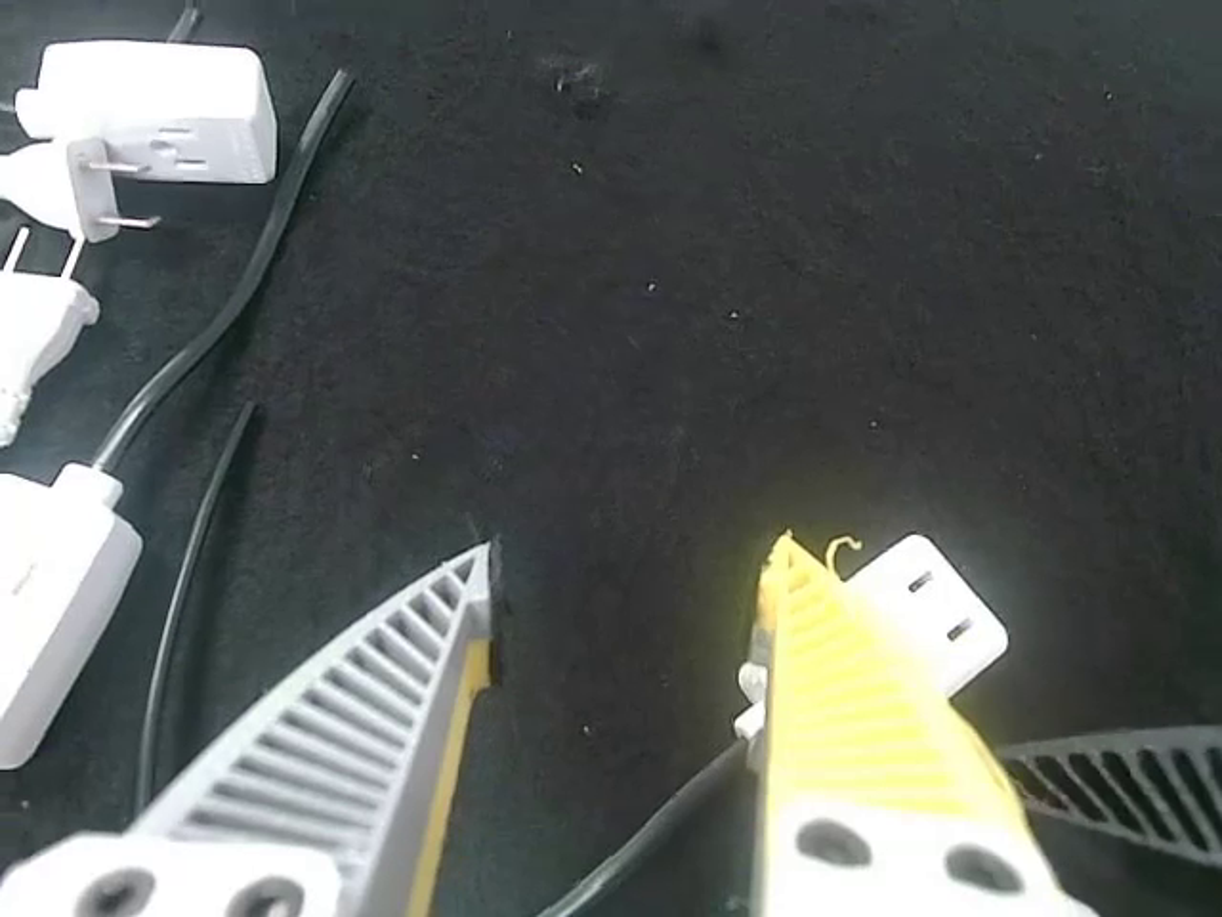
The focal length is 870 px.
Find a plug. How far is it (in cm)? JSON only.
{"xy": [58, 180], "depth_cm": 20.1}
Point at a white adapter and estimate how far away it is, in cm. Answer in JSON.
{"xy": [180, 113], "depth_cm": 20.6}
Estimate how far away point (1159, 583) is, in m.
0.207
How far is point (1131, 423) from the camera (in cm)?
22.8
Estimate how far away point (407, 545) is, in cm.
19.2
